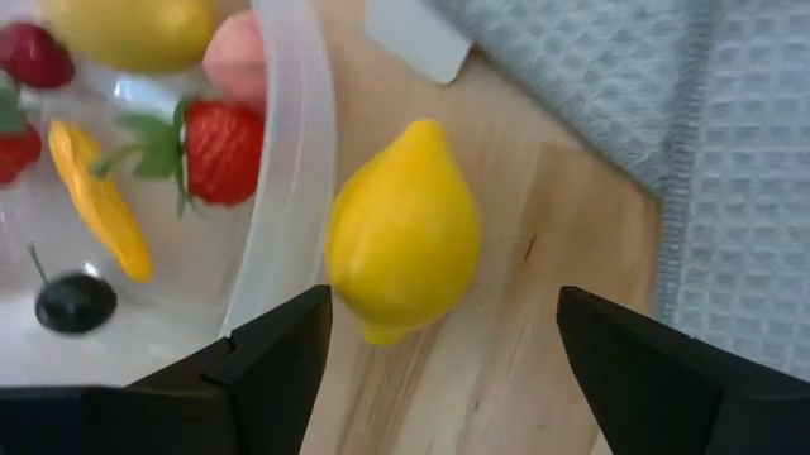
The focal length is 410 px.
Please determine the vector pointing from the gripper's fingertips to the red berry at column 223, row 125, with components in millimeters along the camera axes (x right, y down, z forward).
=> (-61, -48, 4)
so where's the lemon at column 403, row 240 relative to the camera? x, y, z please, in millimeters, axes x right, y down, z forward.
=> (-1, 3, 102)
